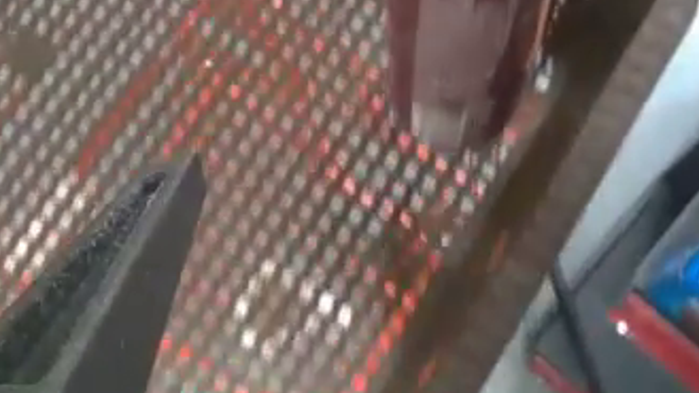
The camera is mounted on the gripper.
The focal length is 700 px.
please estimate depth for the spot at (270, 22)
Roughly 360 millimetres from the viewpoint.
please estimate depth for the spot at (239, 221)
Roughly 338 millimetres from the viewpoint.
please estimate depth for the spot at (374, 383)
Roughly 312 millimetres from the viewpoint.
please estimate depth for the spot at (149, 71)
Roughly 359 millimetres from the viewpoint.
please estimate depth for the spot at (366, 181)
Roughly 339 millimetres from the viewpoint.
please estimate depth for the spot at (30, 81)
Roughly 361 millimetres from the viewpoint.
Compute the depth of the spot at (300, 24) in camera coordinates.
Roughly 358 millimetres.
